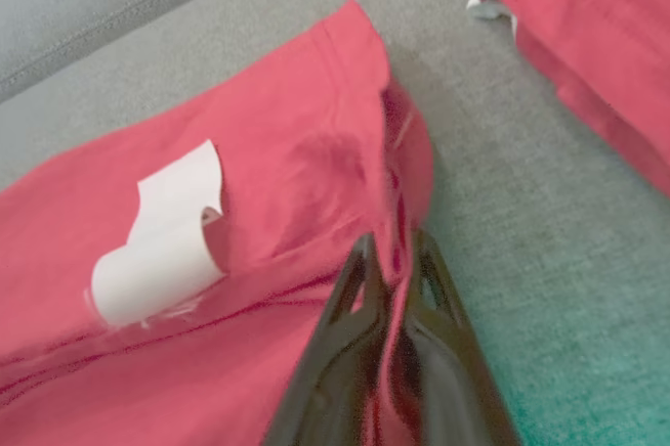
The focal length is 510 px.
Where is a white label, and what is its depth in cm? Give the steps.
Pixel: (160, 249)
Edge pixels: (91, 286), (221, 205)
Size in the image = √((221 − 91)² + (286 − 205)²) = 153 px
Actual size ≈ 3.1 cm
Distance = focal length × actual size / size in the image = 510 × 3.1 / 153 = 10.3 cm
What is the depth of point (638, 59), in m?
0.097
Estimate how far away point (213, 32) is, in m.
0.223
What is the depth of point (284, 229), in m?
0.112
